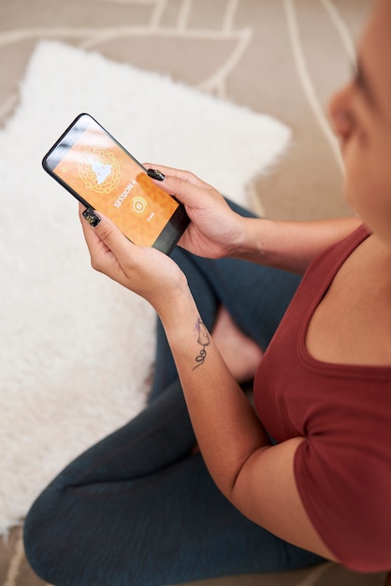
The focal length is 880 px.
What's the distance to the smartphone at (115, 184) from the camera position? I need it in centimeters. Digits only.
75.5
